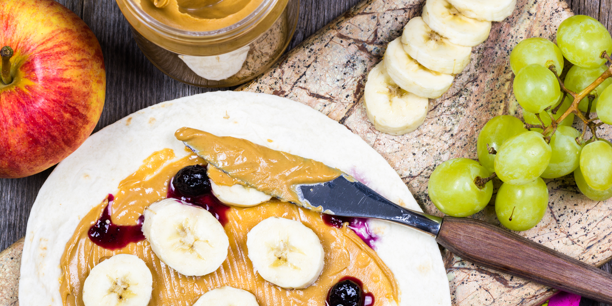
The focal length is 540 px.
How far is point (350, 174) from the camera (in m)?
0.225
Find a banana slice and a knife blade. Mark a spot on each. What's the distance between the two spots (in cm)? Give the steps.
Banana slice: at (185, 236), depth ~ 21.3 cm
Knife blade: at (362, 203), depth ~ 21.9 cm
Gap in the image plane ~ 7.2 cm
Depth gap = 21.9 - 21.3 = 0.6 cm
Straight-line distance = sqrt(gap in the image plane**2 + depth gap**2) = sqrt(7.2**2 + 0.6**2) = 7.2 cm
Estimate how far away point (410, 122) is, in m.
0.224
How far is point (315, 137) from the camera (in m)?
0.227
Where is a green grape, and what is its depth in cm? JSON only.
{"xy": [459, 187], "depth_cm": 20.9}
